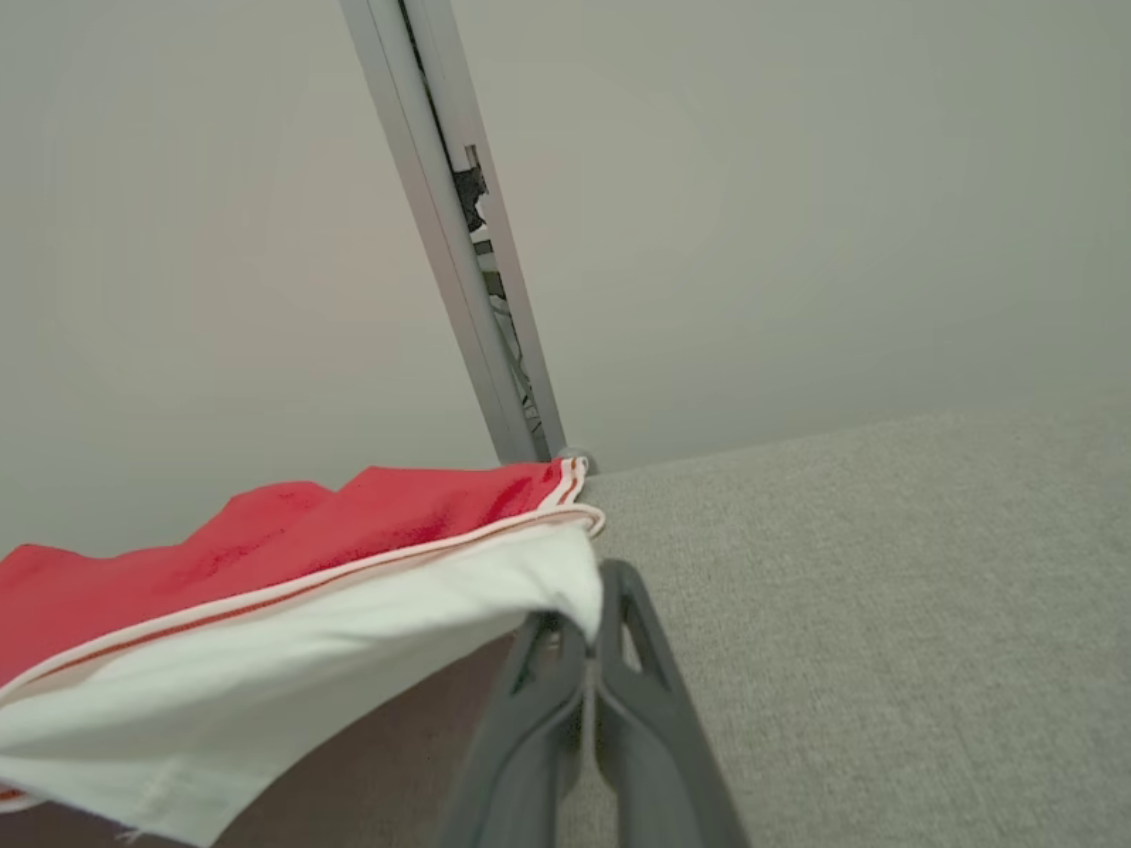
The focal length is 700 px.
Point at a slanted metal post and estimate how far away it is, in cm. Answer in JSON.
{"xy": [448, 213], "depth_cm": 54.5}
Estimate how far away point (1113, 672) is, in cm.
18.8
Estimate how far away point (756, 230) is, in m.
0.540
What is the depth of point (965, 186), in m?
0.513
